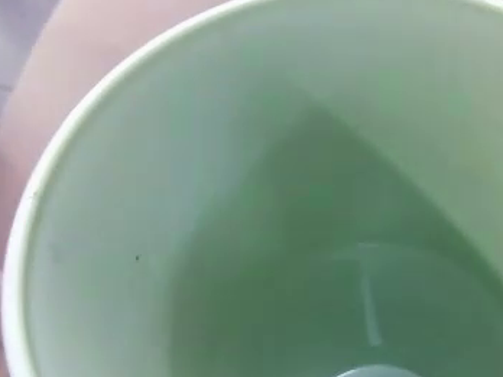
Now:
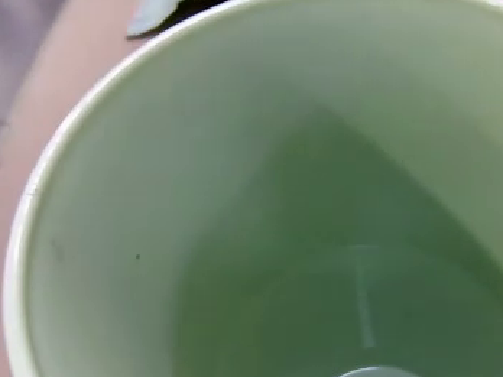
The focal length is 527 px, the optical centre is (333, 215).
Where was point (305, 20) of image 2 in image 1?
moved
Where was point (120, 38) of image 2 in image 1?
out of view
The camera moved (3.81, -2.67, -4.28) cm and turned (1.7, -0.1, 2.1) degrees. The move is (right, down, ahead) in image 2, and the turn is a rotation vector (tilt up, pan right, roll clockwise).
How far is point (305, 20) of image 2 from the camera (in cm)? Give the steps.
Same point in image 1: it moved, so can't triangulate
Depth ≈ 10.7 cm
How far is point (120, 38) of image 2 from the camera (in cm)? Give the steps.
Same point in image 1: out of view, so can't triangulate
Depth ≈ 47.7 cm
